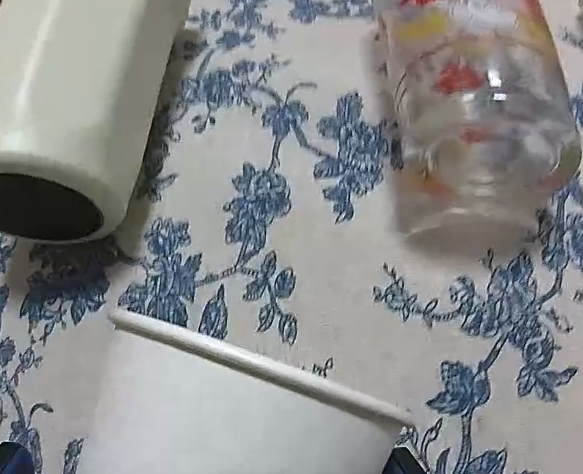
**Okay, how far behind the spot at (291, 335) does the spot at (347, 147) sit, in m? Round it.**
0.03 meters

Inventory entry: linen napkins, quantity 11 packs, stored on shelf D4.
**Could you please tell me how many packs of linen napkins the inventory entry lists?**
11 packs

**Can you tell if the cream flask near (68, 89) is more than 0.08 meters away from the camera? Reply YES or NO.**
YES

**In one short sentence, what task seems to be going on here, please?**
A gripper seems to be handling or approaching a white cup on a cloth-covered surface.

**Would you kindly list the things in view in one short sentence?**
There is a pale cylindrical container with a dark base, a clear glass-like container with red and yellow decoration, and a white cup on a floral cloth.

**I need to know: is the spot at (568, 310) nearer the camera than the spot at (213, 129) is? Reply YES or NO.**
YES

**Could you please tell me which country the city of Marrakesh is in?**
Morocco

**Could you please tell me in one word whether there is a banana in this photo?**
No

